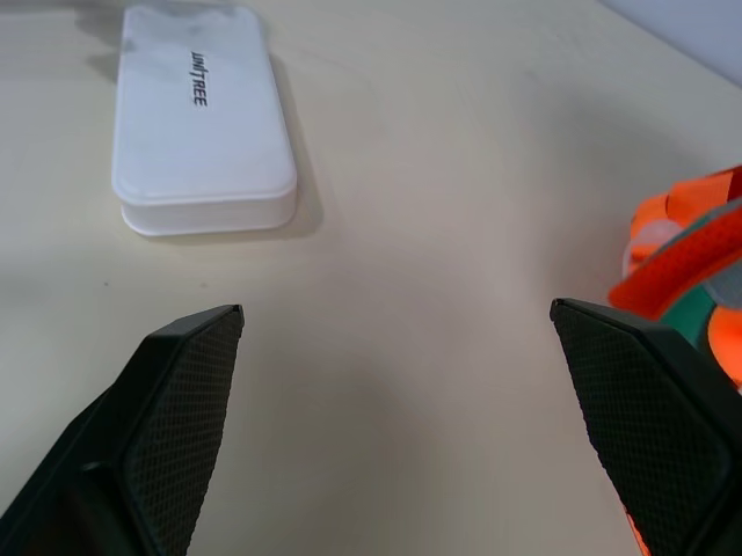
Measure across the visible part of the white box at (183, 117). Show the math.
Physical size ≈ 7.3 cm
Endpoints: (116, 122), (281, 112)
Size in the image = √((281 − 116)² + (122 − 112)²) = 165 px
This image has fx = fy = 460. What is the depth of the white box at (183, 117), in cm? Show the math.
Depth = focal length × physical size ÷ size in the image = 460 × 7.3 ÷ 165 = 20.4 cm
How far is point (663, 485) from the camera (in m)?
0.065
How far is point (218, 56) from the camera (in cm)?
23.3
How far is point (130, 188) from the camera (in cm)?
17.8
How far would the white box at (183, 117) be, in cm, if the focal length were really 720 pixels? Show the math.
Depth = focal length × physical size ÷ size in the image = 720 × 7.3 ÷ 165 = 31.9 cm
